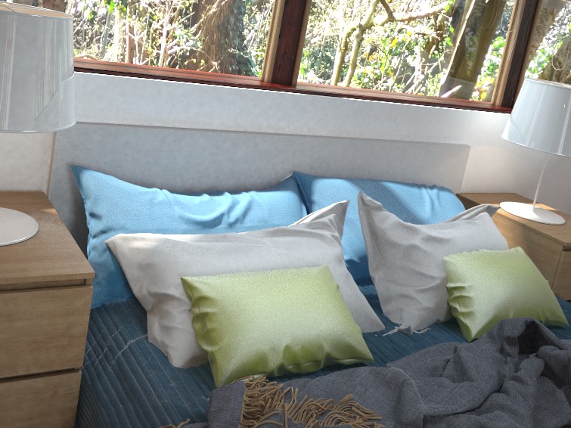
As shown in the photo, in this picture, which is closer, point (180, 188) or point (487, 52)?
point (180, 188)

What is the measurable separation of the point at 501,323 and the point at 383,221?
0.56m

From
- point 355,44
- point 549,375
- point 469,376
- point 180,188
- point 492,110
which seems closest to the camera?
point 469,376

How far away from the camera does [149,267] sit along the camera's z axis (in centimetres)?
188

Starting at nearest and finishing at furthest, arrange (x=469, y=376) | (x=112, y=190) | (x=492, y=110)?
(x=469, y=376) < (x=112, y=190) < (x=492, y=110)

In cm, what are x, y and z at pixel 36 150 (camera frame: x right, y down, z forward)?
(-79, -20, 207)

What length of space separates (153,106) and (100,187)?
1.21 ft

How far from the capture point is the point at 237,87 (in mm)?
2383

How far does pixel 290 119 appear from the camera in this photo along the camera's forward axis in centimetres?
253

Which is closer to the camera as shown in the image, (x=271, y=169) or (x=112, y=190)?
(x=112, y=190)

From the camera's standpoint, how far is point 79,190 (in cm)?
203

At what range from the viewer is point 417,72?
2.97 meters

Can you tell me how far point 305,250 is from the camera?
205cm

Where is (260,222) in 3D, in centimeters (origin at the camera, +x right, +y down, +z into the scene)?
(-8, 3, 223)

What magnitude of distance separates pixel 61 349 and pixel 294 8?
1.53 m

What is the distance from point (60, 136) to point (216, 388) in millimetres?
941

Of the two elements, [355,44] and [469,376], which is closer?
[469,376]

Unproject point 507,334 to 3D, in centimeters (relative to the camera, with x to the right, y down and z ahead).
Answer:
(59, 31, 182)

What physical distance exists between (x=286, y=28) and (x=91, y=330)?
1339mm

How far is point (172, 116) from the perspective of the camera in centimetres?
227

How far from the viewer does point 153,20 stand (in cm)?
225

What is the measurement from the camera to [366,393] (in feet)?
5.19

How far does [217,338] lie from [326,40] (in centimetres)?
144
